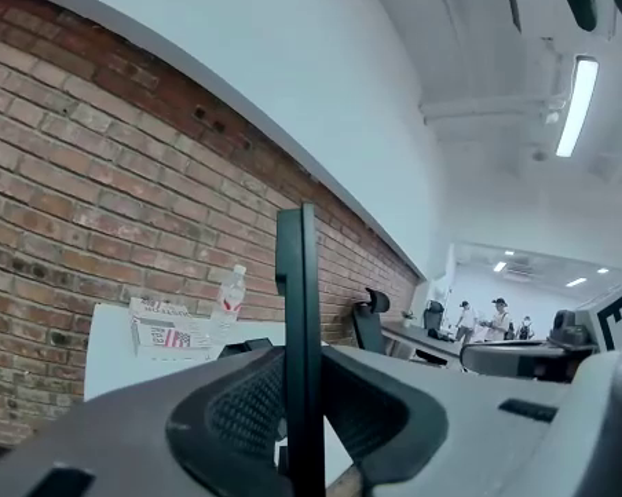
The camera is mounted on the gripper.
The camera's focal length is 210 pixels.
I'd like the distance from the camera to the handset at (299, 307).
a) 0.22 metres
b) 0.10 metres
b) 0.10 metres
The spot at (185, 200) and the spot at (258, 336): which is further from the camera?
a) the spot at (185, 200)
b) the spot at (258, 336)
b) the spot at (258, 336)
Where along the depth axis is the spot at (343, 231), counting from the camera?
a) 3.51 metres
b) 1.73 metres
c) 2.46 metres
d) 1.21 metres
d) 1.21 metres
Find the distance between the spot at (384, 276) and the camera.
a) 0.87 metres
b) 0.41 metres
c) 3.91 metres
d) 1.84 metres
d) 1.84 metres
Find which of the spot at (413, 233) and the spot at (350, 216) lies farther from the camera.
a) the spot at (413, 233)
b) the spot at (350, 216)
a) the spot at (413, 233)
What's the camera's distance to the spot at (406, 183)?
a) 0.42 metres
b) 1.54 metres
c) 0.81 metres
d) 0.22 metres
b) 1.54 metres
